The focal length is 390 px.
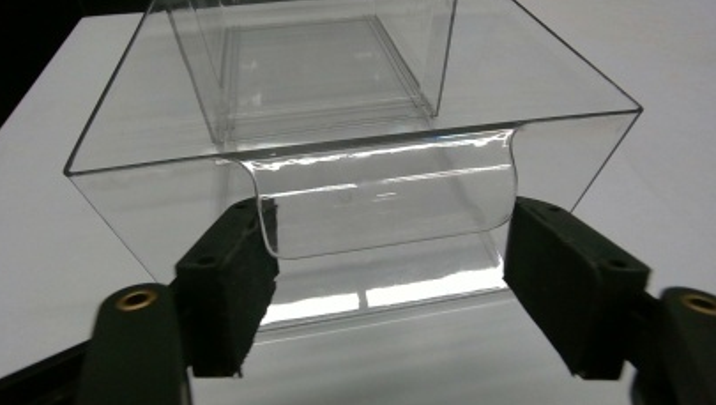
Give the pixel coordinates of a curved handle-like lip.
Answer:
(382, 204)

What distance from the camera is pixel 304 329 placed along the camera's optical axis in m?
0.178

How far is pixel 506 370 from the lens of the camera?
166 millimetres

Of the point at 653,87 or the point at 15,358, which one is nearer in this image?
the point at 15,358

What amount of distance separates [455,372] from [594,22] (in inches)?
16.42

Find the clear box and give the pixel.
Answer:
(350, 156)

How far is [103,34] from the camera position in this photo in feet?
1.321

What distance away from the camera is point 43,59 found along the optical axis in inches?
43.18

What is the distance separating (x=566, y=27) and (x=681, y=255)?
0.289m

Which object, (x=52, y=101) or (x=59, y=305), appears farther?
(x=52, y=101)

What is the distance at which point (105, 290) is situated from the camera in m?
0.193

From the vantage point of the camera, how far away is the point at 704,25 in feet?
1.305

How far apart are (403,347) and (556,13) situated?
0.422 metres

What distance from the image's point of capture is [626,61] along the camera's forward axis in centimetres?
34.7

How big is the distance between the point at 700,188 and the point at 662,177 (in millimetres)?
21

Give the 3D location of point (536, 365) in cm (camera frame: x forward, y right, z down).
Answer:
(16.7, 7.8, 7.1)

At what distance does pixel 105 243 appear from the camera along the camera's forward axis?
0.212 meters

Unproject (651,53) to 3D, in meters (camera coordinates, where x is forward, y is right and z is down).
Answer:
(0.355, 0.273, -0.138)

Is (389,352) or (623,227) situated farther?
(623,227)
